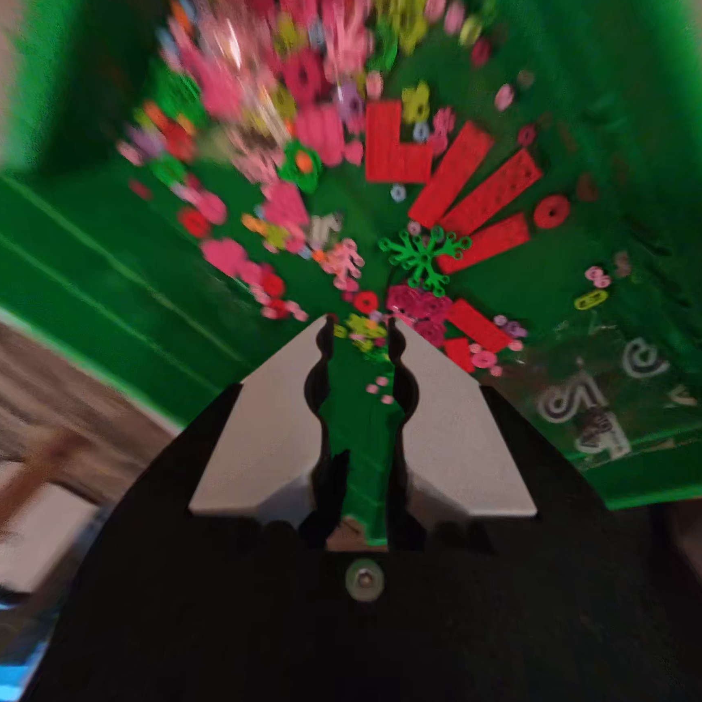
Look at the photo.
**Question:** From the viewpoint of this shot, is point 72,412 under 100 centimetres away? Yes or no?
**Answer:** no

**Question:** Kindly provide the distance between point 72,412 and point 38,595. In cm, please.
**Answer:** Around 202 centimetres.

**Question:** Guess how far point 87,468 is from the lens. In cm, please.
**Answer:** The camera is 240 centimetres from point 87,468.

